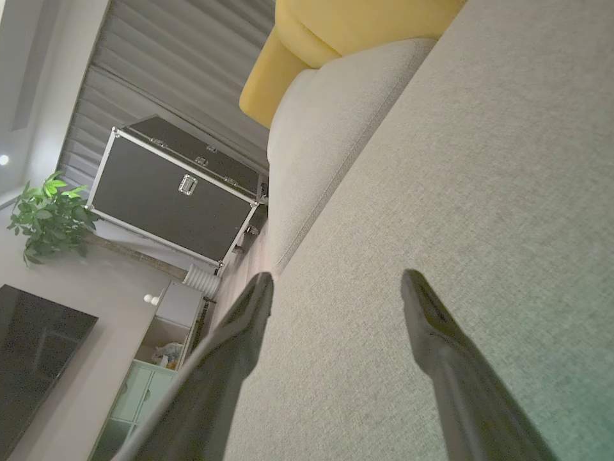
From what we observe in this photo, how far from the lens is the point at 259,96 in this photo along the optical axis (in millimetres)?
2711

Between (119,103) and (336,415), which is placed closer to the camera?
(336,415)

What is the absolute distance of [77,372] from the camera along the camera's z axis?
7.611 ft

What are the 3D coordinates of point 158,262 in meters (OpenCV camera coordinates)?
(-1.602, 0.355, 3.510)

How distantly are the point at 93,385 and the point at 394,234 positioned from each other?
2873mm

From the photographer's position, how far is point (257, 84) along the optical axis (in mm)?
2662

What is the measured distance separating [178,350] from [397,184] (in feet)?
9.620

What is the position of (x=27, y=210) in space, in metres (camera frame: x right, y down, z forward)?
(-2.492, -0.171, 2.944)

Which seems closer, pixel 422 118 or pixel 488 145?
pixel 488 145

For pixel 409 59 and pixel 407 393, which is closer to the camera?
pixel 407 393

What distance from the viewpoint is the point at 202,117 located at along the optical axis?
11.658 ft

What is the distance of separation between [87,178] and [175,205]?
67.02 inches

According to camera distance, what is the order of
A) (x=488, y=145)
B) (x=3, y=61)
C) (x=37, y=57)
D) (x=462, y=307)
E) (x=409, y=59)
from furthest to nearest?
(x=37, y=57)
(x=3, y=61)
(x=409, y=59)
(x=488, y=145)
(x=462, y=307)

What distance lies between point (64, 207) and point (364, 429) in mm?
3710

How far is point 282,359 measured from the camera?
0.298 meters

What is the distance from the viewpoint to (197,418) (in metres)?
0.060

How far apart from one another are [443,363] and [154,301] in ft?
11.200

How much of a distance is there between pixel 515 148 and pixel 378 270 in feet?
0.378

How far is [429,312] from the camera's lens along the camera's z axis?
82 millimetres

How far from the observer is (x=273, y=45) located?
8.355 ft

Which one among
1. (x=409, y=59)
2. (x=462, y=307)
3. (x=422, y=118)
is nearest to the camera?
(x=462, y=307)

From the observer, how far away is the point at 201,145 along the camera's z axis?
3268 mm

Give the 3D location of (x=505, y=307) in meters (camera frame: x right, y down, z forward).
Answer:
(0.091, 0.035, 0.135)
